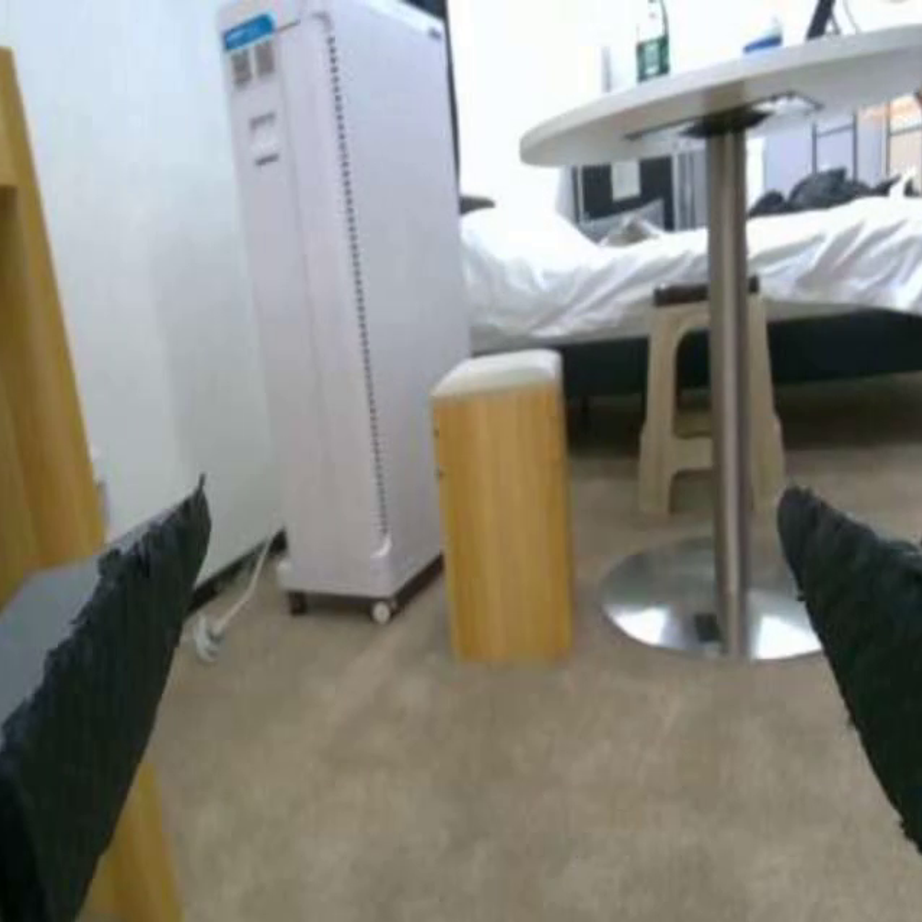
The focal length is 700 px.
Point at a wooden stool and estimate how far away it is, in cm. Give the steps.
Position in the image: (499, 406)
Opposite edges: (443, 511), (568, 503)
Size in the image = √((568 − 443)² + (511 − 503)²) = 125 px
Actual size ≈ 22.6 cm
Distance from the camera = focal length × actual size ÷ size in the image = 700 × 22.6 ÷ 125 = 126.6 cm
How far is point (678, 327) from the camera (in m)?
1.82
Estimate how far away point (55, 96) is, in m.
1.45
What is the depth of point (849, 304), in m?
2.02
